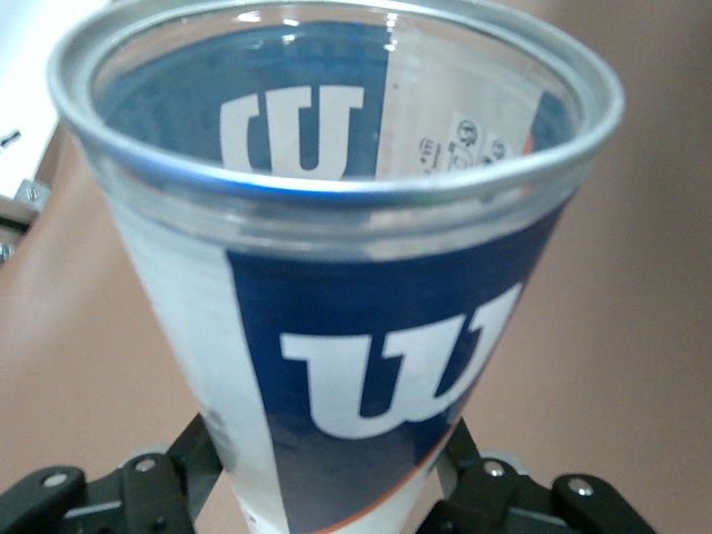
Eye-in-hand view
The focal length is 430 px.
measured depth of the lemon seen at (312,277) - lemon not found
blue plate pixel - not in this picture
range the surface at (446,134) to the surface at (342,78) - 0.036 m
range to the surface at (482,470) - 0.111 m
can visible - yes
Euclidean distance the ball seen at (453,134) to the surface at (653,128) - not in this picture
